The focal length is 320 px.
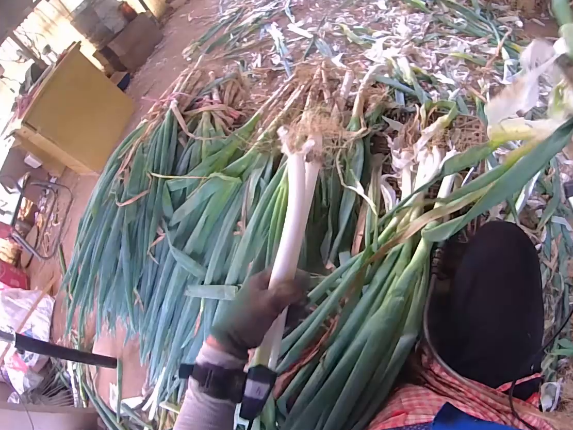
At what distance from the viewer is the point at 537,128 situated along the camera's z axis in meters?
0.293

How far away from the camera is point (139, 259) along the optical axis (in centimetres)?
81.7

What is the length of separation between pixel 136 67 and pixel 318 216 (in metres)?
2.358

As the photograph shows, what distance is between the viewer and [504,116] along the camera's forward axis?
0.342 meters

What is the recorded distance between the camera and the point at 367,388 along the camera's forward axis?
40.5cm

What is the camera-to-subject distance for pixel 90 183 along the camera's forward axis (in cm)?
180.2

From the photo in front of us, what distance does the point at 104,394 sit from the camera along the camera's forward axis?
1097mm

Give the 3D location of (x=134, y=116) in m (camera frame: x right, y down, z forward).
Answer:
(-1.058, -0.691, 1.936)

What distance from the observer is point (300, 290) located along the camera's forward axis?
1.267 feet

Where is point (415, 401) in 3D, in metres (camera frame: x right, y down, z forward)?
(0.181, 0.270, 0.374)

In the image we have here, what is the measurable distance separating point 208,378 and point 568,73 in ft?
1.759

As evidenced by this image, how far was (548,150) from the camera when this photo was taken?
11.03 inches

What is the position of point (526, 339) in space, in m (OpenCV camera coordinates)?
(0.375, 0.190, 0.365)

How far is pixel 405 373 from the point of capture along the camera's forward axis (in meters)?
0.468

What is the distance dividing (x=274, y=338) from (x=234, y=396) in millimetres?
106
